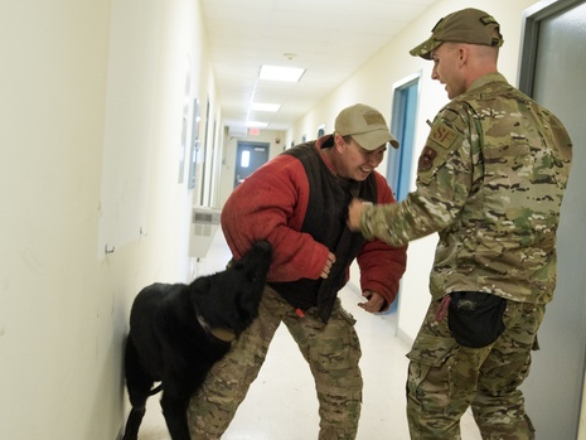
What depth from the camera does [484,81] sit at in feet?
6.42

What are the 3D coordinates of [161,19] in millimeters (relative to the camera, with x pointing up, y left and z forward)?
(865, 571, 2865)

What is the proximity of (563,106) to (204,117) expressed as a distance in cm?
451

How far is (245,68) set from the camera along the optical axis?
28.7 ft

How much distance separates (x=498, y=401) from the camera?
6.78 feet

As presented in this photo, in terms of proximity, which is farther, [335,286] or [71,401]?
[335,286]

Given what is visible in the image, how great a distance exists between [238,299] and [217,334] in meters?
0.15

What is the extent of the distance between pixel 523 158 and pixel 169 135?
2.19m

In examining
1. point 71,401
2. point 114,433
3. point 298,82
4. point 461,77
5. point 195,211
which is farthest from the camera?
point 298,82

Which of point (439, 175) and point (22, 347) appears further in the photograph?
point (439, 175)

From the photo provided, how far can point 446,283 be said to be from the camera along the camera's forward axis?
1.89 meters

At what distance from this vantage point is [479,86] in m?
1.95

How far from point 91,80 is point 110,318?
87 cm

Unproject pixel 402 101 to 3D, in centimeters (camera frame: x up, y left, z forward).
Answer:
(107, -99, 609)

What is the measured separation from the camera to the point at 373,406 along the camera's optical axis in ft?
11.7

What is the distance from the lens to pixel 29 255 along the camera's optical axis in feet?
3.98

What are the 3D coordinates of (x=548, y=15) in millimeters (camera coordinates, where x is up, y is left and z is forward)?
(980, -1225, 3250)

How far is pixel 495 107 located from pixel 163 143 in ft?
6.19

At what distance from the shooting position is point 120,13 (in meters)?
1.89

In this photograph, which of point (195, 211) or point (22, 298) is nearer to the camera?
point (22, 298)

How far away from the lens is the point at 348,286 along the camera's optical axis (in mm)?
7810

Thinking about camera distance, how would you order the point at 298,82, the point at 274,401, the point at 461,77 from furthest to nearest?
the point at 298,82
the point at 274,401
the point at 461,77

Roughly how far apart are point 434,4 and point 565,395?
3.29 metres
